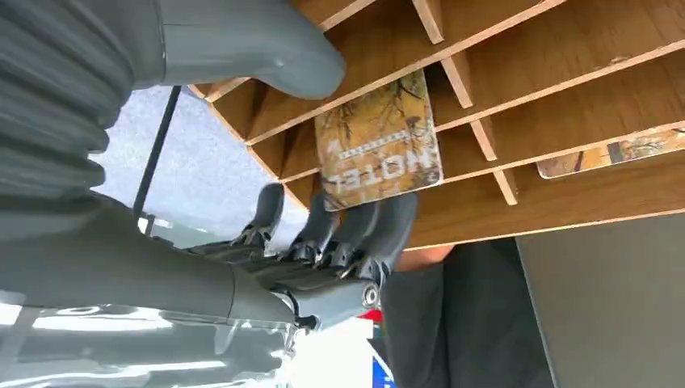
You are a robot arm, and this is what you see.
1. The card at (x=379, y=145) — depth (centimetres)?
12.6 centimetres
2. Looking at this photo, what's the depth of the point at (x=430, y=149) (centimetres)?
11.5 centimetres
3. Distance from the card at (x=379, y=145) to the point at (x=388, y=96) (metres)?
0.018 metres
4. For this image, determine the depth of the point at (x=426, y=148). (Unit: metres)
0.116 metres
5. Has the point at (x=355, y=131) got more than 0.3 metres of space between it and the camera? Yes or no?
No
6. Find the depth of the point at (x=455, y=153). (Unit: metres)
0.136 metres
